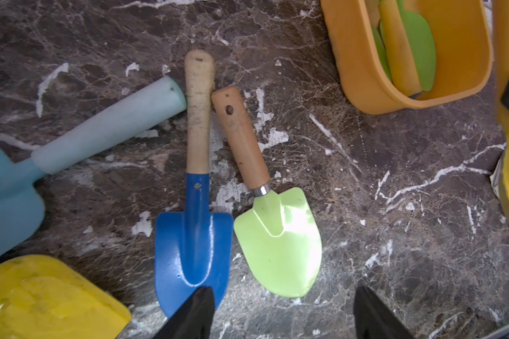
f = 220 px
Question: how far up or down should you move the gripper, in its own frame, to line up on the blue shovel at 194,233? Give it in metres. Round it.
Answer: In the gripper's own frame, the vertical correction needed to align with the blue shovel at 194,233 is 0.04 metres down.

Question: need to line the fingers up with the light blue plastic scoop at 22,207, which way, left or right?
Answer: Measured against the claw, the light blue plastic scoop at 22,207 lies left.

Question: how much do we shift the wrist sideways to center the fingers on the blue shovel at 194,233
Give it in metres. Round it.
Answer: The horizontal offset in the image from the tool tip to the blue shovel at 194,233 is 0.07 metres to the left.

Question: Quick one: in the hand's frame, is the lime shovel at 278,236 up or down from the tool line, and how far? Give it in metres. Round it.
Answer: The gripper's vertical error to the lime shovel at 278,236, expressed in its own frame, is 0.06 metres down.

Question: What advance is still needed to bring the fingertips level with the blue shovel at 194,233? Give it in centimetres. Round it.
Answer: The forward distance from the fingertips along the gripper's axis to the blue shovel at 194,233 is 8 centimetres.

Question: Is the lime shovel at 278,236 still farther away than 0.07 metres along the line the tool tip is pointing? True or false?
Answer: true

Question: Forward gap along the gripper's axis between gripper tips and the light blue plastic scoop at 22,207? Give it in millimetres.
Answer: Depth-wise, along the approach, the light blue plastic scoop at 22,207 lies in front of the fingers by 62 millimetres.

